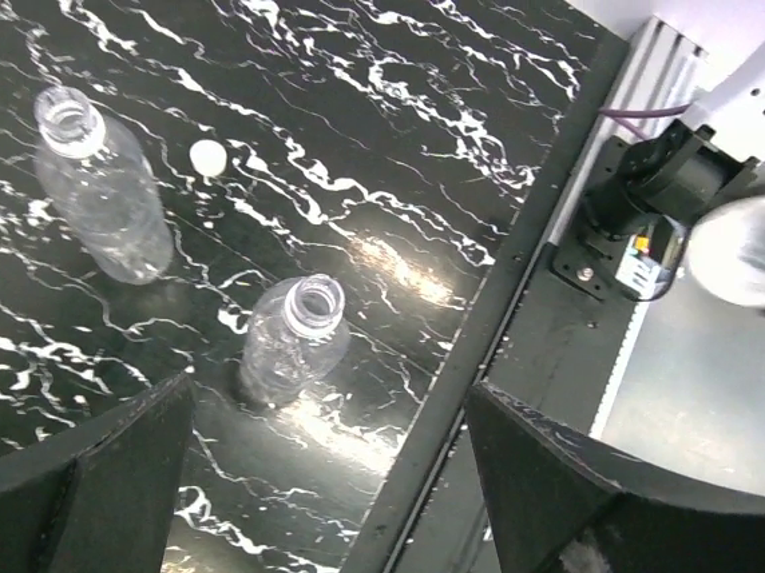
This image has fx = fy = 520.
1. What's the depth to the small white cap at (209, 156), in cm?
49.3 cm
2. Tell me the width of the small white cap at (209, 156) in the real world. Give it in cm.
3.3 cm
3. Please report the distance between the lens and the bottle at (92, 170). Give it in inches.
11.6 in
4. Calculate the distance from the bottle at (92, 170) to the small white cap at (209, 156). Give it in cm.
21.2 cm
